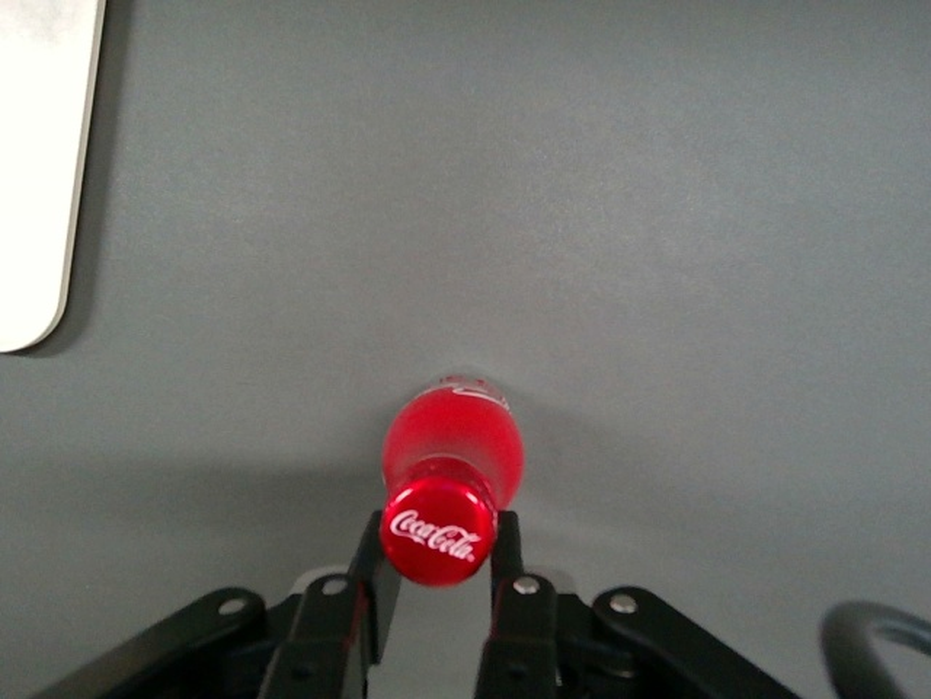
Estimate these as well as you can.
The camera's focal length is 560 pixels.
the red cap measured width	0.9 inches
